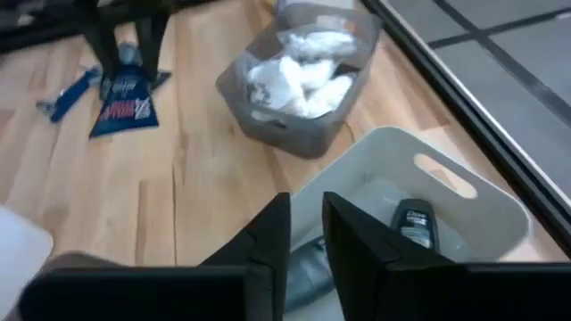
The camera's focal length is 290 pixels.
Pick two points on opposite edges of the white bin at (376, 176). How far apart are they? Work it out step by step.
Real span ≈ 15.6 cm
Edge pixels: (307, 185), (516, 201)
Span in the image = √((516 - 307)² + (201 - 185)²) = 210 px
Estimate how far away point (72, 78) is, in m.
0.515
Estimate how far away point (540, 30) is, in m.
1.712
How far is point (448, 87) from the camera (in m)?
0.374
